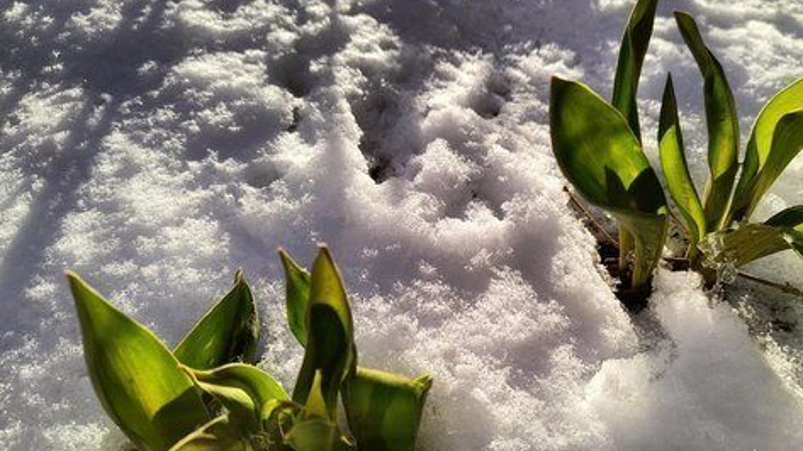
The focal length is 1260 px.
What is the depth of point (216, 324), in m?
0.577
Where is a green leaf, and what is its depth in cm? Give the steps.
Position in the image: (715, 124)
Edges: (690, 16), (725, 226)
Apparent size = sqrt((725 - 690)**2 + (226 - 16)**2) = 213 px
Real size ~ 10.7 cm
Depth = focal length * real size / apparent size = 1260 * 10.7 / 213 = 63.3 cm
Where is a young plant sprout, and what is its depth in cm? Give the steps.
Position in the image: (245, 399)
Edges: (85, 358), (418, 419)
Apparent size = sqrt((418 - 85)**2 + (419 - 358)**2) = 339 px
Real size ~ 14.4 cm
Depth = focal length * real size / apparent size = 1260 * 14.4 / 339 = 53.5 cm
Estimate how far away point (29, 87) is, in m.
0.730
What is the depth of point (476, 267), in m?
0.667
